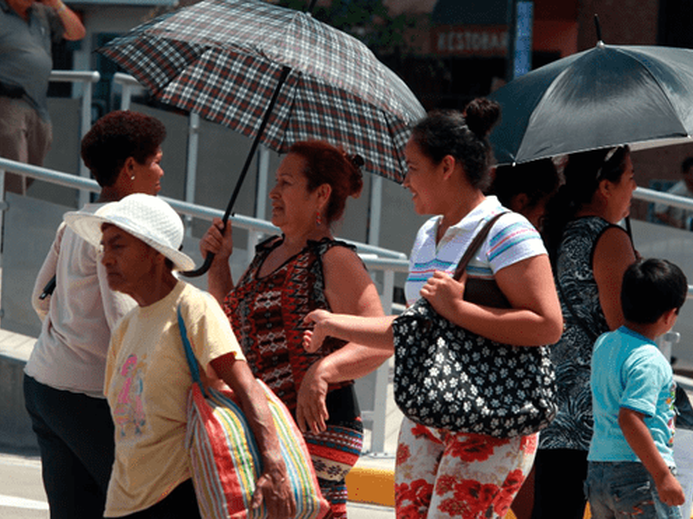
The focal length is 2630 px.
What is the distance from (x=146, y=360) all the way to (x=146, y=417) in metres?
0.16

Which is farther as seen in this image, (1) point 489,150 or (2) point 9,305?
(2) point 9,305

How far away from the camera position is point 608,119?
8311mm

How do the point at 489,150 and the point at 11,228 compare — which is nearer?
the point at 489,150

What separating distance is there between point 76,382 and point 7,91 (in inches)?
515

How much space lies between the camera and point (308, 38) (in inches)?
333

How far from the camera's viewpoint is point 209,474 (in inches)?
254

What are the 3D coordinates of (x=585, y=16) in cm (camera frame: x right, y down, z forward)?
(434, -442, 4774)

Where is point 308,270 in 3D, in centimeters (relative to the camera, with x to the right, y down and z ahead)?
(-11, 3, 793)

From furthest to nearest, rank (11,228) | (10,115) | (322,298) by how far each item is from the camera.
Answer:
1. (10,115)
2. (11,228)
3. (322,298)

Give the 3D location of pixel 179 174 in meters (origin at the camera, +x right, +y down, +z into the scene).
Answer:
(-1.46, -0.75, 23.05)

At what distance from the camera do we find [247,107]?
32.6ft

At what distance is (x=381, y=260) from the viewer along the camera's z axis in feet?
50.0

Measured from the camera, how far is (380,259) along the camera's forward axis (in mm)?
15281

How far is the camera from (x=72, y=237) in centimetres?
812

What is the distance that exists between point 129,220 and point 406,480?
3.96 feet

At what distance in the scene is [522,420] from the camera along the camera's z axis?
23.1 feet

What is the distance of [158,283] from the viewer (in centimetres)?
702

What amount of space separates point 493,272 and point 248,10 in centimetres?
188

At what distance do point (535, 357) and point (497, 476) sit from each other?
1.14 feet

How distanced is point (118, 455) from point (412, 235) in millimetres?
15195

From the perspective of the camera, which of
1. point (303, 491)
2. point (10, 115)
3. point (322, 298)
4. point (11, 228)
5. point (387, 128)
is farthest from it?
point (10, 115)

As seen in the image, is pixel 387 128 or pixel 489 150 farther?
pixel 387 128
